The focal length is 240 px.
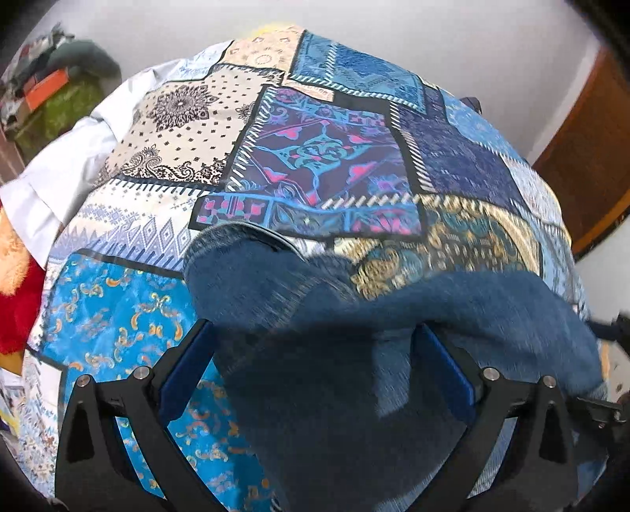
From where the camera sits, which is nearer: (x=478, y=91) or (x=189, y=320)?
(x=189, y=320)

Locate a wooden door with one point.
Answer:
(591, 150)

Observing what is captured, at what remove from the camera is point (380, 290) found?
0.570 ft

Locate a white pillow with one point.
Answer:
[59, 173]

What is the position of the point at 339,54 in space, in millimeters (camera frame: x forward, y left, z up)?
(354, -47, 391)

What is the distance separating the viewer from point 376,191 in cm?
21.4

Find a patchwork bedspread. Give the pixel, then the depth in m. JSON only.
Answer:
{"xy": [307, 158], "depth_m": 0.265}

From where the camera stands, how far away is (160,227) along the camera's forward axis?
192 millimetres

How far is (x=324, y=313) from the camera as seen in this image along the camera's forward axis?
0.350 feet

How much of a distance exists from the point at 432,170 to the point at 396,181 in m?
0.05

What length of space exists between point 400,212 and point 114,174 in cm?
33.3

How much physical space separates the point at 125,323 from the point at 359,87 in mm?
472

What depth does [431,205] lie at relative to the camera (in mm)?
193

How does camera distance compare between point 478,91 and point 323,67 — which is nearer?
point 323,67

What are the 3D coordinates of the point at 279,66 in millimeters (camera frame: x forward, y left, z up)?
(321, 62, 321)

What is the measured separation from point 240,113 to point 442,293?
1.053ft

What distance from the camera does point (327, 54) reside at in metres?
0.34

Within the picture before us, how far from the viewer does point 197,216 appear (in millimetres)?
201

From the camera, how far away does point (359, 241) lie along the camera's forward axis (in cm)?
18.3

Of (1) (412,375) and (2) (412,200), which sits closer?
(1) (412,375)
